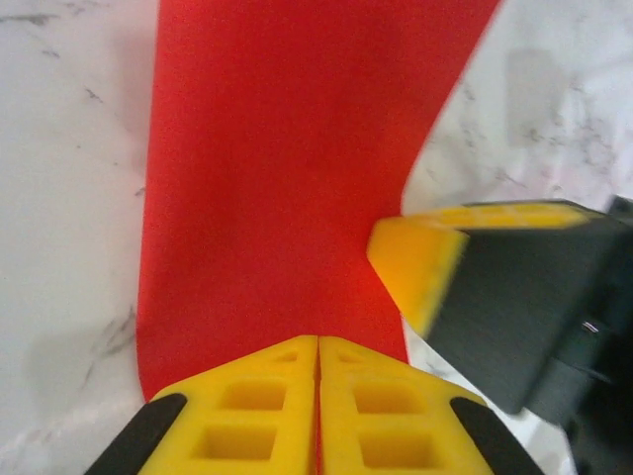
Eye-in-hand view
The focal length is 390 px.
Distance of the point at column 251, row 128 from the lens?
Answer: 10.7 cm
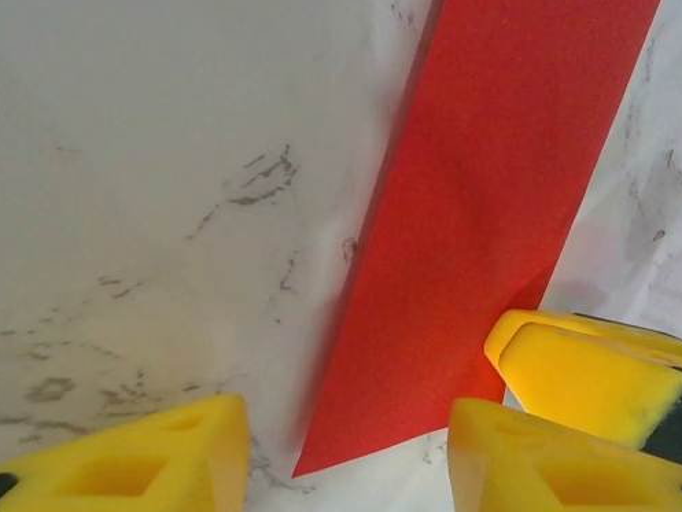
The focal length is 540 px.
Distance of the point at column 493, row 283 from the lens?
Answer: 15.1 cm
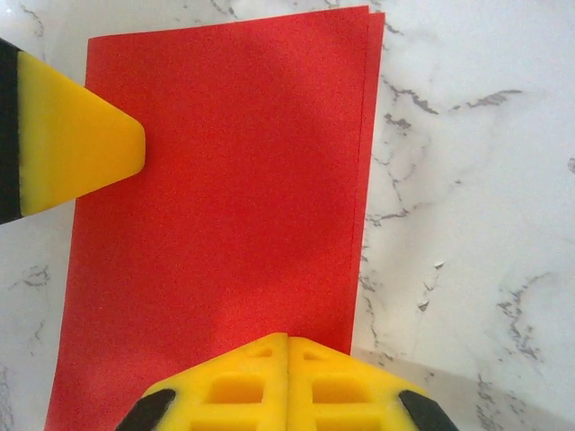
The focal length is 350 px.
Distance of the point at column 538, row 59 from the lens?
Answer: 7.8 cm
